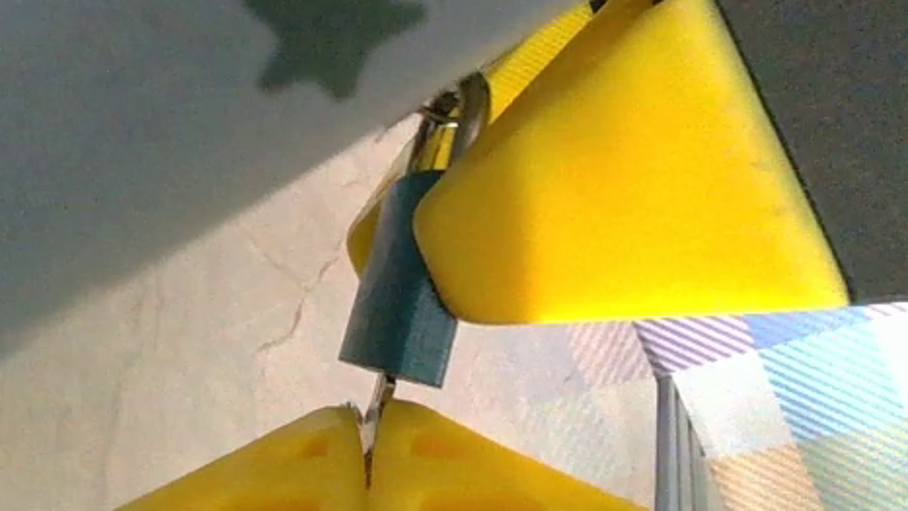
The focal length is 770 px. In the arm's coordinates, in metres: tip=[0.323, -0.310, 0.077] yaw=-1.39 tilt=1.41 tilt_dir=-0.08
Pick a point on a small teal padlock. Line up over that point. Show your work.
Small teal padlock: at (402, 307)
Spot straight below the gripper: (367, 452)
Error right in the picture ≈ -0.010 m (measured in the arm's xy plane; from this camera angle, the point appears right of the landing spot)
Error up in the picture ≈ 0.010 m
Picture right, in the arm's axes = (cos(yaw), sin(yaw)) = (cos(-1.39), sin(-1.39)) = (0.180, -0.984)
Picture up, in the arm's axes = (-sin(yaw), cos(yaw)) = (0.984, 0.180)
Move = error right × picture right + error up × picture up = -0.010 × (0.180, -0.984) + 0.010 × (0.984, 0.180) = (0.008, 0.012) m
Target = tip + move = (0.323, -0.310) + (0.008, 0.012) = (0.331, -0.298) m
Length of the move = √(0.008² + 0.012²) = 0.014 m
Lined up before moving (within 0.02 m)? 0.014 < 0.02, so yes
